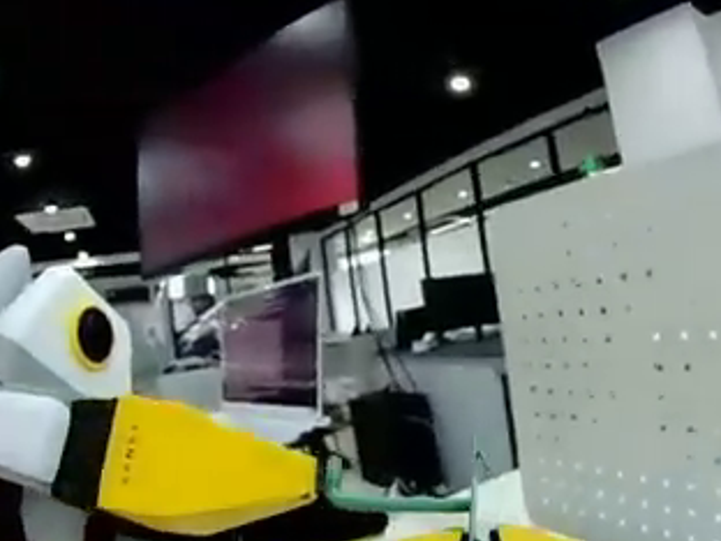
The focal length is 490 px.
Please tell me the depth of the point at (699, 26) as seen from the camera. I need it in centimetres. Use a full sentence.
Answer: The distance between the lens and the point at (699, 26) is 201.8 cm.
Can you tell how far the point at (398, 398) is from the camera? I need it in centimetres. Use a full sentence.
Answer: The point at (398, 398) appears at a camera distance of 262.8 cm.
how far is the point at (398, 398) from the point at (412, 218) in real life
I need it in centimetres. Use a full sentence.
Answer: The estimated distance from the point at (398, 398) to the point at (412, 218) is 334.1 cm.
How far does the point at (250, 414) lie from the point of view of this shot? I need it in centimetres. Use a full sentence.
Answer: The depth of the point at (250, 414) is 84.8 cm.
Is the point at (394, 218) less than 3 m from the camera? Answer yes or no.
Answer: no
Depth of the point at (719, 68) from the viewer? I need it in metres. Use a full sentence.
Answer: From the viewpoint of this photo, the point at (719, 68) is 2.041 m away.
